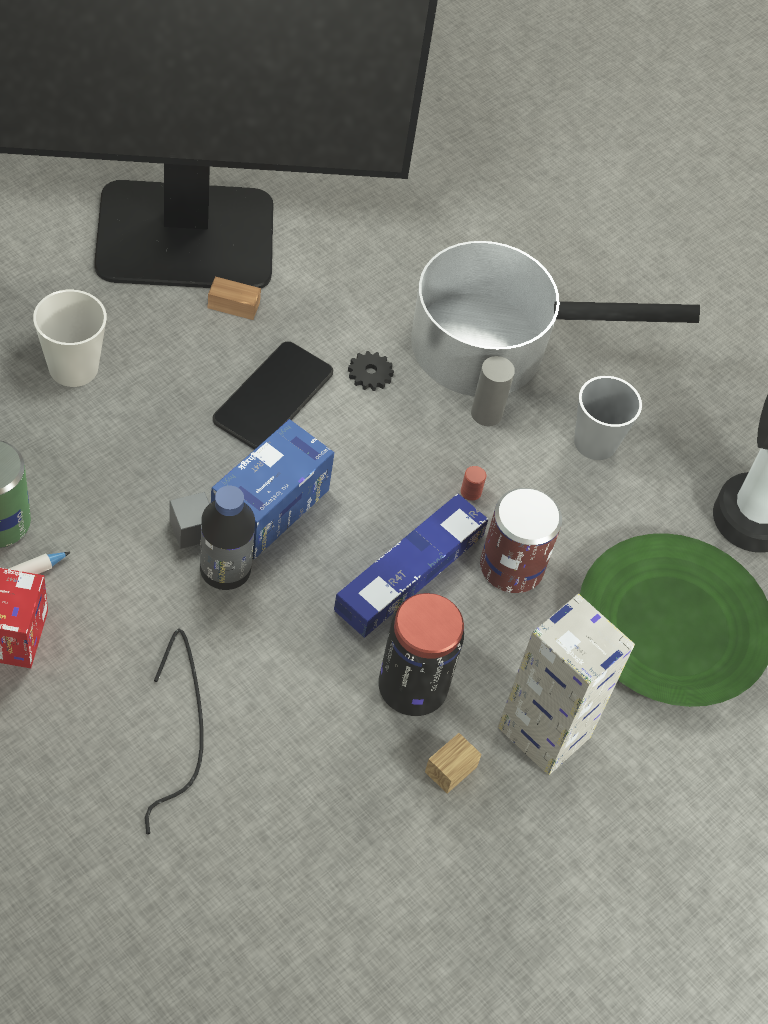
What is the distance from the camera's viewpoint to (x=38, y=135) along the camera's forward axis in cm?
197.9

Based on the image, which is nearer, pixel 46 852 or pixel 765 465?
pixel 46 852

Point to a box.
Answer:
(564, 683)

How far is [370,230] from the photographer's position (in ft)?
7.136

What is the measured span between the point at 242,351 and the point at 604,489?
0.467m

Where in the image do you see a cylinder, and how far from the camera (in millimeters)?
(473, 483), 1926 millimeters

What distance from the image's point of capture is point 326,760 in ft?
5.748

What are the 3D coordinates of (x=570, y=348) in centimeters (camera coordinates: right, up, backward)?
(23.3, 20.4, -210.1)

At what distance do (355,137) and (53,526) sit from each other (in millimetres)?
581

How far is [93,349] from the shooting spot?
1.932 metres

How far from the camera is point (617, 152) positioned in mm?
2306

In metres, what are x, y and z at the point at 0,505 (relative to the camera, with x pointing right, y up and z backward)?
(-0.406, 0.007, -1.781)

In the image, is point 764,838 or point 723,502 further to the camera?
point 723,502

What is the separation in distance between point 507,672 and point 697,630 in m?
0.227

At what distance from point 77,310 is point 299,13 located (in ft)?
1.402

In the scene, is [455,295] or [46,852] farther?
[455,295]

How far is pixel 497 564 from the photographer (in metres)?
1.854

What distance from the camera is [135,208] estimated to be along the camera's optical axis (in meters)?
2.138

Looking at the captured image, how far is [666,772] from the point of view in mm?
1787
